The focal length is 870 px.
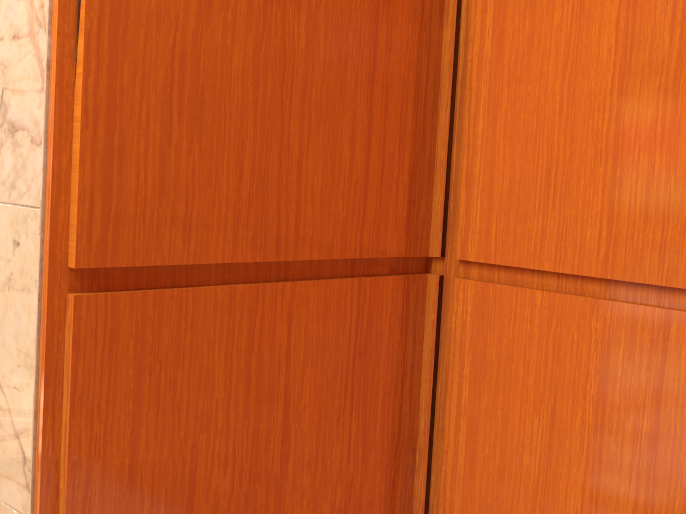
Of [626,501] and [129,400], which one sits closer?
[129,400]

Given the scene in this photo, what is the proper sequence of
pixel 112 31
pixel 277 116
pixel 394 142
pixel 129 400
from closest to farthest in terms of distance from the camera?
pixel 112 31 → pixel 129 400 → pixel 277 116 → pixel 394 142

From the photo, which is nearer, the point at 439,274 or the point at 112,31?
the point at 112,31

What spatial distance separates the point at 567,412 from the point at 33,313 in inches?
49.5

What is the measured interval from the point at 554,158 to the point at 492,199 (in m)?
0.21

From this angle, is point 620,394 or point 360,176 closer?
point 620,394

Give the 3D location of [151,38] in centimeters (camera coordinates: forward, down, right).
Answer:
(172, -43, -38)

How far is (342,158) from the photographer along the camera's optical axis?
2132 mm

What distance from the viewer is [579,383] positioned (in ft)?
6.92

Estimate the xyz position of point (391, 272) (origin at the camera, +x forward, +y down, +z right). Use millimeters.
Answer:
(2350, 42, 130)

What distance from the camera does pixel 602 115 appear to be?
80.5 inches

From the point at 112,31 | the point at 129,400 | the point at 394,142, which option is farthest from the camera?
the point at 394,142

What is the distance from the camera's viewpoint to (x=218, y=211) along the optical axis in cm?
188

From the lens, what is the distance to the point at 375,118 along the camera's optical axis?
2.20 metres

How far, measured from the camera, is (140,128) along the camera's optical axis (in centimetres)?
172

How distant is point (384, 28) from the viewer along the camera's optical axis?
2195mm

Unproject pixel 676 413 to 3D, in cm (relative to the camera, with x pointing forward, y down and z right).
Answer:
(194, 35, 74)

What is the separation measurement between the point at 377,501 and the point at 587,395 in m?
0.65

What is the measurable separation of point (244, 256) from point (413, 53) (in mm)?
755

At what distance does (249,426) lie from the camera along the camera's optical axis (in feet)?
6.58

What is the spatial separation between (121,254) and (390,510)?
1.13m

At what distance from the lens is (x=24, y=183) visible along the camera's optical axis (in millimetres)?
1687

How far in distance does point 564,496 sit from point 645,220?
0.71 meters
